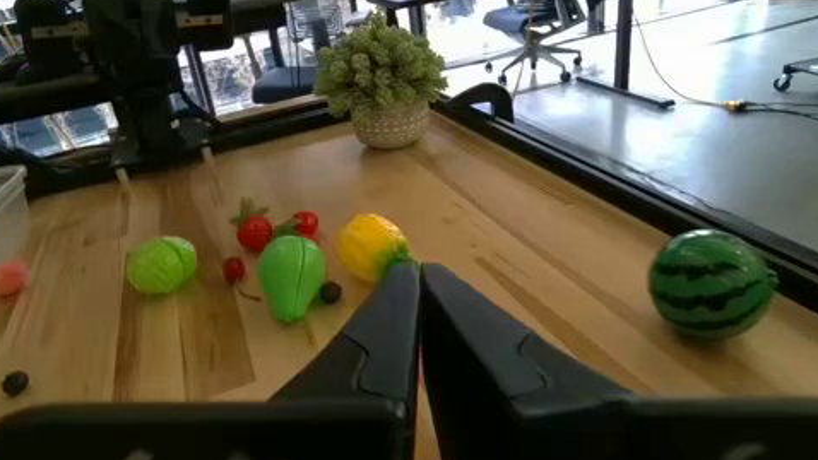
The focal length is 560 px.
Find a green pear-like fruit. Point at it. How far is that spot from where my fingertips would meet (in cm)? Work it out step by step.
Where the fingertips would meet: at (421, 288), depth ≈ 10.9 cm
Green pear-like fruit: at (293, 259), depth ≈ 39.7 cm
Forward = object depth - fingertip depth = 39.7 - 10.9 = 28.8 cm
Right of the fingertips ≈ -6.3 cm
Down from the fingertips ≈ 2.8 cm
Total distance = sqrt(forward^2 + right^2 + down^2) = sqrt(28.8^2 + (-6.3)^2 + 2.8^2) = 29.6 cm
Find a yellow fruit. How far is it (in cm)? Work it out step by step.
Position in the image: (372, 247)
Edge pixels: (344, 265), (396, 226)
Size in the image = sqrt((396 - 344)^2 + (265 - 226)^2) = 65 px
Real size ≈ 4.9 cm
Distance = focal length * real size / size in the image = 560 * 4.9 / 65 = 42.2 cm
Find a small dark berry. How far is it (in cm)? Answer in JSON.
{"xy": [14, 383], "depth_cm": 36.6}
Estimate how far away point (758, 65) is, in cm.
347.5
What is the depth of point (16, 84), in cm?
106.6
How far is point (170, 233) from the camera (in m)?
0.550
